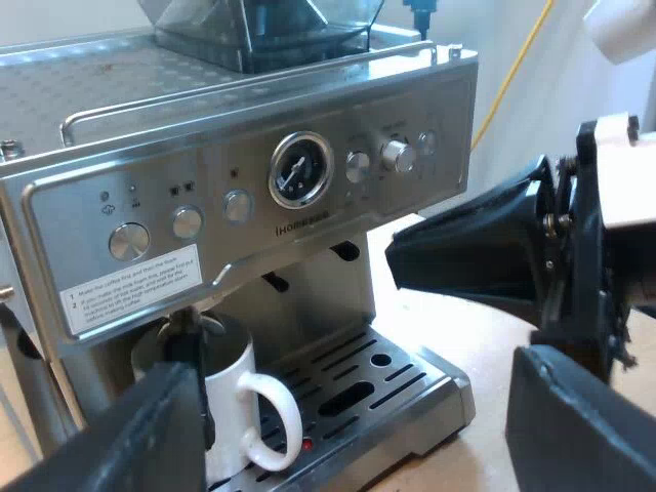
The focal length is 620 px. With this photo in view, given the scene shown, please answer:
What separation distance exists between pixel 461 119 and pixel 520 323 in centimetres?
34.6

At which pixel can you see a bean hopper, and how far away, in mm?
(256, 26), 383 mm

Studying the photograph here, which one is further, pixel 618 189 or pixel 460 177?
pixel 460 177

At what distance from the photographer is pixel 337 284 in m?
0.57

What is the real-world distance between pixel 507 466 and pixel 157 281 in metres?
0.35

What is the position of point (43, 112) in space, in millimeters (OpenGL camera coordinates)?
(-147, 75, -316)

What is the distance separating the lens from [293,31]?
1.302ft

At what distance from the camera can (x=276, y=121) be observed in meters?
0.33

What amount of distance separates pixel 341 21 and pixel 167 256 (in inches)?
8.30

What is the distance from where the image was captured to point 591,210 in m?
0.21

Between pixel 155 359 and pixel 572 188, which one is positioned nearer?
pixel 572 188

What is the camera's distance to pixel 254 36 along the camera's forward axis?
38.1cm

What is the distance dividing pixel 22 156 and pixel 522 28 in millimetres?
1348

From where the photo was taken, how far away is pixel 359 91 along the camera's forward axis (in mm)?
355

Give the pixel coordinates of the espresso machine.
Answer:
[256, 185]

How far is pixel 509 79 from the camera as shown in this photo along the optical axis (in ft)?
4.74

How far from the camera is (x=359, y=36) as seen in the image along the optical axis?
0.42 metres

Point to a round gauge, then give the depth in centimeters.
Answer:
(301, 170), 35.2 centimeters

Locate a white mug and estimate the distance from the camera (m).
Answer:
[235, 403], 0.414 m

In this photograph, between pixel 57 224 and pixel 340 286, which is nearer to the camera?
pixel 57 224

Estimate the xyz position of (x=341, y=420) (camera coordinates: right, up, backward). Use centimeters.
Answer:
(0.4, -12.5, -48.9)
